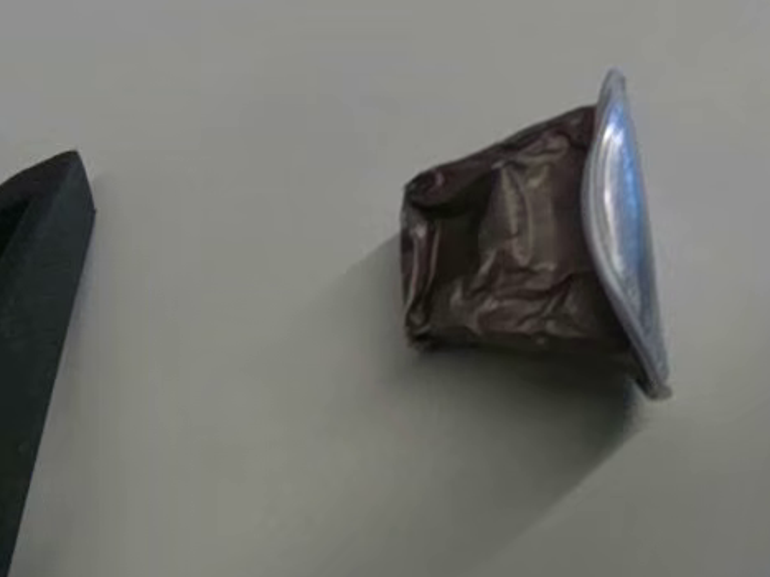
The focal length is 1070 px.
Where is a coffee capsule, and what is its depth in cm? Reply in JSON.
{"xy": [528, 253], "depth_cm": 11.2}
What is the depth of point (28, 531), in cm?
11.5
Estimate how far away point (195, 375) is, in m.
0.122
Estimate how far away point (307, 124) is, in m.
0.133
